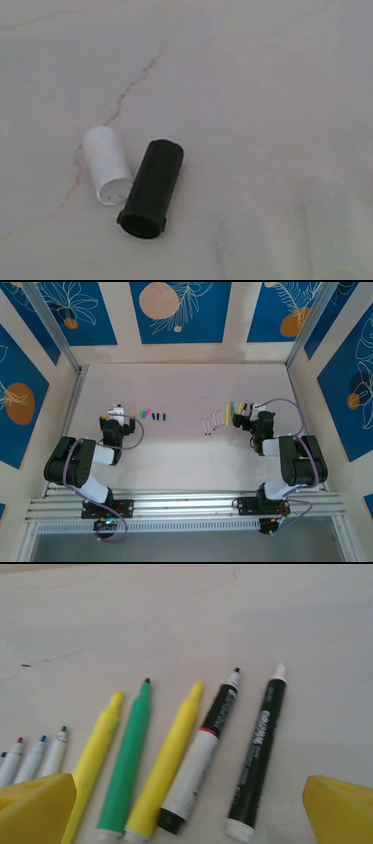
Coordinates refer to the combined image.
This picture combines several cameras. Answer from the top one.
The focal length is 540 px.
Prompt: The white cap at (104, 163): how long in cm? A rough figure will do.
Response: 3 cm.

Prompt: How far away from the viewer does the black cap at (152, 187) sit in cm? A rough figure will do.
Response: 19 cm.

